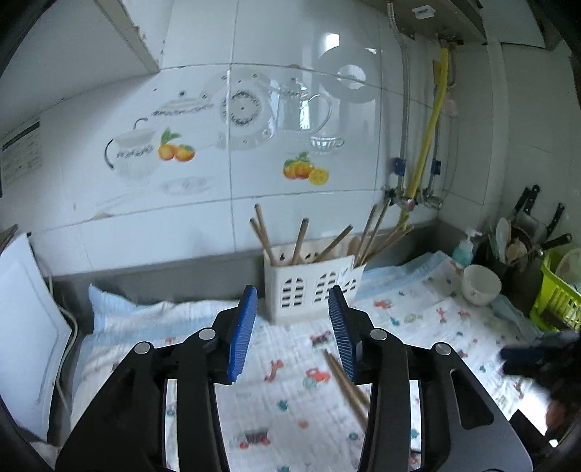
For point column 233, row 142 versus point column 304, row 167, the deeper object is point column 304, row 167.
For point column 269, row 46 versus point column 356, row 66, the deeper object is point column 356, row 66.
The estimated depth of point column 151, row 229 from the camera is 35.3 centimeters.
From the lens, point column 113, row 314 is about 32.2 centimeters away.
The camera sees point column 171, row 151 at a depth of 31.7 centimeters.
